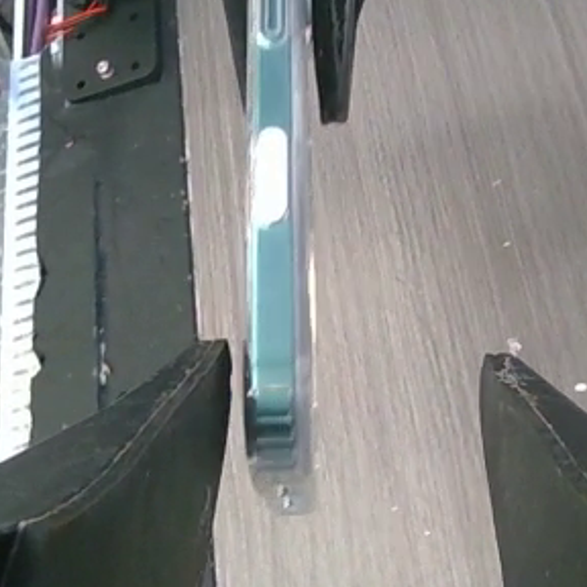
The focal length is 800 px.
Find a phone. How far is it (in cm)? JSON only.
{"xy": [278, 74], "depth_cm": 15.4}
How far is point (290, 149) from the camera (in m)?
0.15
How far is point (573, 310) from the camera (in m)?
0.38
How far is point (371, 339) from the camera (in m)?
0.40
